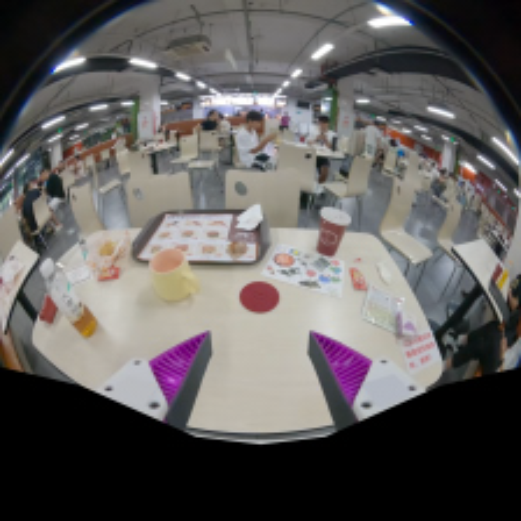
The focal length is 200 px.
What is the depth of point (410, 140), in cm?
496.0
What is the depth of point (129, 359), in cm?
30.6
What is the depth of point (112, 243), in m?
0.536
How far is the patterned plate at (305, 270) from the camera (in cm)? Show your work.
True size: about 20.4 cm
Edge pixels: (272, 259), (343, 280)
Size in pixels = sqrt((343 - 272)^2 + (280 - 259)^2) = 74 px
Depth = focal length * true size / size in pixels = 200 * 20.4 / 74 = 55.1 cm
